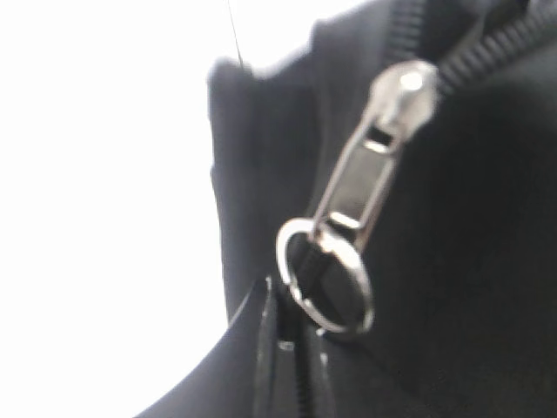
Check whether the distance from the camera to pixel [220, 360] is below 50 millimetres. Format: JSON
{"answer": false}
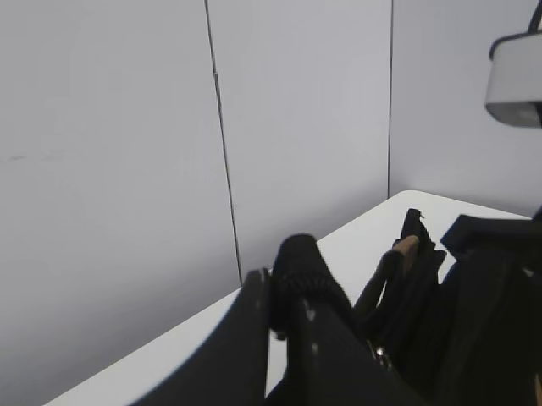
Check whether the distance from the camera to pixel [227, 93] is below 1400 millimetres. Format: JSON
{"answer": true}
